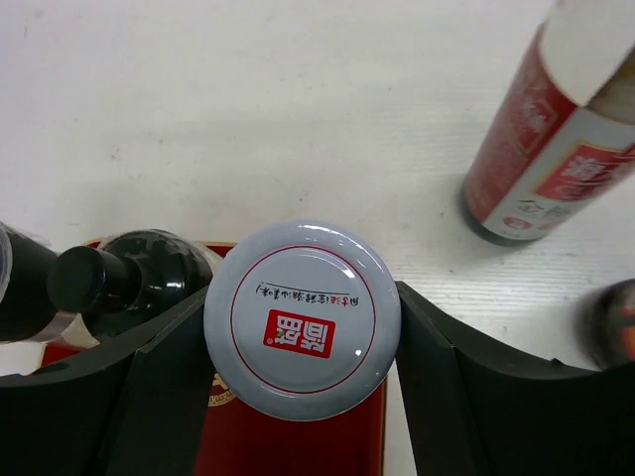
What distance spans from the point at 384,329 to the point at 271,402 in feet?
0.132

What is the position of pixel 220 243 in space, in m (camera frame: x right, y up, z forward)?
(-0.070, -0.001, 0.278)

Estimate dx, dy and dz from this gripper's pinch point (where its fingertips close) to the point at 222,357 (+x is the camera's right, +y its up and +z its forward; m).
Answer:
(-0.024, -0.016, -0.032)

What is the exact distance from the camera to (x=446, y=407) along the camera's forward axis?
8.2 cm

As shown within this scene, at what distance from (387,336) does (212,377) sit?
2.35 inches

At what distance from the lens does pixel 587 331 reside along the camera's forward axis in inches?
9.48

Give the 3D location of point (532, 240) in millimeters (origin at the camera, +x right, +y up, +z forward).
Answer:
(143, 1, 261)

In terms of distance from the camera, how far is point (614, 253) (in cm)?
25.1

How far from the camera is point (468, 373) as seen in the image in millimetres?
70

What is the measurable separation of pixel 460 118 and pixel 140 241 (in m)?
0.240

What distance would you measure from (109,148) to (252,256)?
0.904 feet

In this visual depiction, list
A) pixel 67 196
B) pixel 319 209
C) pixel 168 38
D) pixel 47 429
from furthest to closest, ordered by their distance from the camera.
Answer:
pixel 168 38, pixel 67 196, pixel 319 209, pixel 47 429

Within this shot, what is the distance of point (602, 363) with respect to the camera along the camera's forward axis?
0.729 ft

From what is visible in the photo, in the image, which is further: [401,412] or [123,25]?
[123,25]

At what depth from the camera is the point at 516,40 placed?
304 mm

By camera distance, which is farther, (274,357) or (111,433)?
(274,357)

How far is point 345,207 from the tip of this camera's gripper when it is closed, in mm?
147

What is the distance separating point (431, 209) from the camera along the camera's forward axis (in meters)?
0.277

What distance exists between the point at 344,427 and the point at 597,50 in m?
0.228

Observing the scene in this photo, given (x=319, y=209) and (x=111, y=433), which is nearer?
(x=111, y=433)

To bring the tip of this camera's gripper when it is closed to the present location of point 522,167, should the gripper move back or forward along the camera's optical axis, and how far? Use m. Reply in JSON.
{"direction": "forward", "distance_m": 0.022}

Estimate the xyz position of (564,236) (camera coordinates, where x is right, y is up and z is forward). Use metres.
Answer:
(0.164, 0.003, 0.259)

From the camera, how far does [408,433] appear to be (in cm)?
24.1

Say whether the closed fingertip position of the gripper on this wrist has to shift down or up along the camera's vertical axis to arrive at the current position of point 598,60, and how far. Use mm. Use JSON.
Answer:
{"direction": "up", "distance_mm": 74}

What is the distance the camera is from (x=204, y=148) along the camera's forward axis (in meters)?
0.319

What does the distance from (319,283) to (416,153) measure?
0.199m

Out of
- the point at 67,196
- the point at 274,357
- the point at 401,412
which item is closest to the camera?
the point at 274,357
